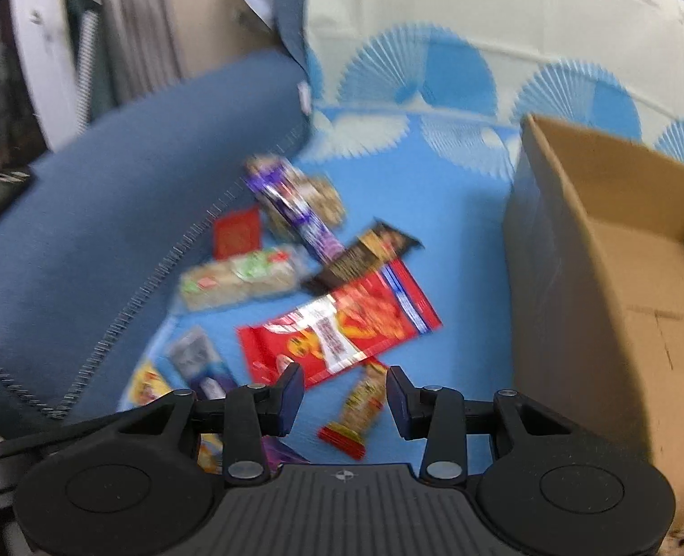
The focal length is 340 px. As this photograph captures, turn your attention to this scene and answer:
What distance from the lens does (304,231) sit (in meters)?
0.293

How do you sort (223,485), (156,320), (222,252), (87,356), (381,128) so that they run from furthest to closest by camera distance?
(381,128)
(222,252)
(156,320)
(87,356)
(223,485)

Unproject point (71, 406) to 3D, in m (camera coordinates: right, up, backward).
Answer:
(-0.195, -0.089, -0.170)

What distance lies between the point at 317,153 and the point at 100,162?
348mm

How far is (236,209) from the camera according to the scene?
1.252 feet

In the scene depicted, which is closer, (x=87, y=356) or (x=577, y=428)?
(x=577, y=428)

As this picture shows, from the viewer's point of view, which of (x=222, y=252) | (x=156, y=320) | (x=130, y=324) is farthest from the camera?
(x=222, y=252)

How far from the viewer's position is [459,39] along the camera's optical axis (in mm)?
423

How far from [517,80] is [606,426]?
0.551 metres

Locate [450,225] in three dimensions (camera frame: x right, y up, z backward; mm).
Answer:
(115, 56, -343)

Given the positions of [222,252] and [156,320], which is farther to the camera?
[222,252]

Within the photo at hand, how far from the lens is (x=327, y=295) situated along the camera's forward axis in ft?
0.819

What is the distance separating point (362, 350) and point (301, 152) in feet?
1.298

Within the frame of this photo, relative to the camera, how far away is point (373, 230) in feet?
1.039

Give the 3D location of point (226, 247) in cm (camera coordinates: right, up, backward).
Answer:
(-11.2, 3.0, -31.5)

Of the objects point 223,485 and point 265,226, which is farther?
point 265,226

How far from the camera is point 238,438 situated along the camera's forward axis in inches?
2.58

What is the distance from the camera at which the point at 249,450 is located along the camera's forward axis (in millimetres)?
61

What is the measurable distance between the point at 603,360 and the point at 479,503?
0.088m

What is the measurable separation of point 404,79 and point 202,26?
62.4cm

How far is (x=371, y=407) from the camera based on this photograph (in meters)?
0.199

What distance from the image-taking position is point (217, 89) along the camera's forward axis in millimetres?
350

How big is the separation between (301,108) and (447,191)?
28.1cm
